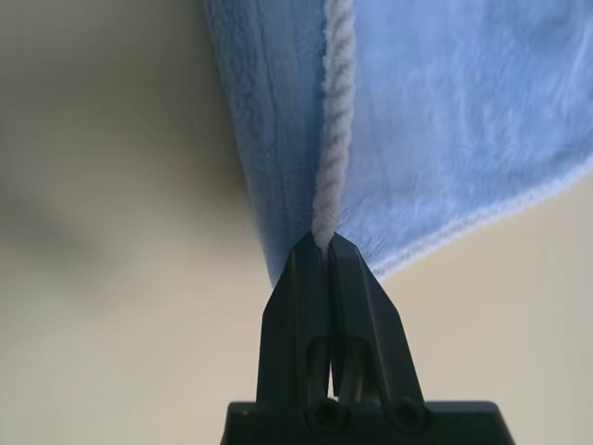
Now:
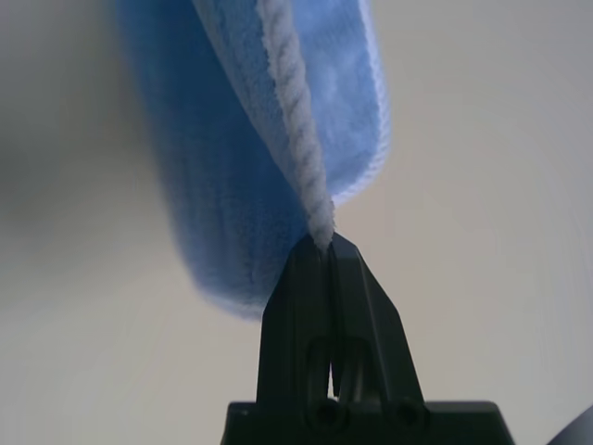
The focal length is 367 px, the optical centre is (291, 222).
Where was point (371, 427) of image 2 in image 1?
on the gripper
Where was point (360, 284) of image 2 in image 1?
on the gripper
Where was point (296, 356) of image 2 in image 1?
on the gripper
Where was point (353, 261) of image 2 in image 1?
on the gripper
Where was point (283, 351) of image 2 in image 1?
on the gripper
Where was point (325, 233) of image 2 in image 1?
moved
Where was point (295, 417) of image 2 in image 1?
on the gripper
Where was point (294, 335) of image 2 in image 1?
on the gripper
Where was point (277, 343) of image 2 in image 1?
on the gripper
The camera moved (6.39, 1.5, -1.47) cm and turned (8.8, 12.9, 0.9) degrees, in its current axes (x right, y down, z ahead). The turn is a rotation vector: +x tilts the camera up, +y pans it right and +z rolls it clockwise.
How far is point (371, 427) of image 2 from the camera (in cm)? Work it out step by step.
In image 1: it moves with the camera, so can't triangulate
Estimated depth ≈ 6.2 cm
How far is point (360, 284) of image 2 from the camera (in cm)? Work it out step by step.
In image 1: it moves with the camera, so can't triangulate
Estimated depth ≈ 9.2 cm
